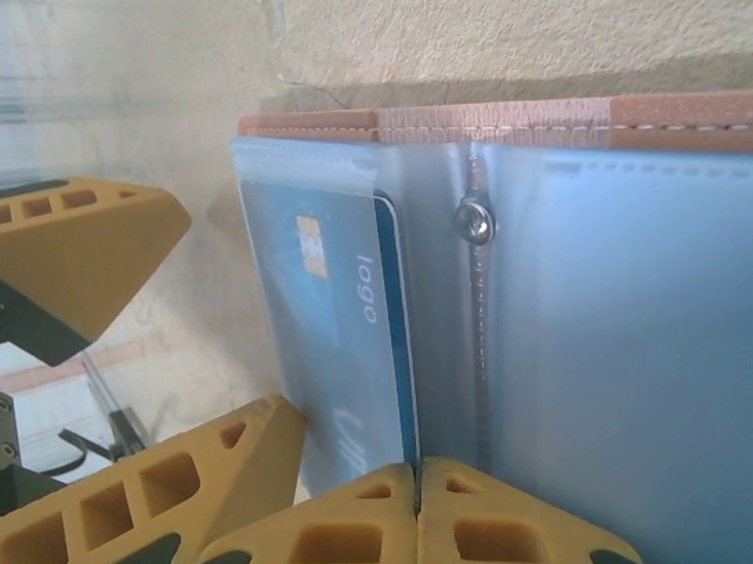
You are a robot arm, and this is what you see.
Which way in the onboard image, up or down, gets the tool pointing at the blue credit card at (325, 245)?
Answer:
Up
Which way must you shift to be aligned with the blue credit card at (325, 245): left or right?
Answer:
Left
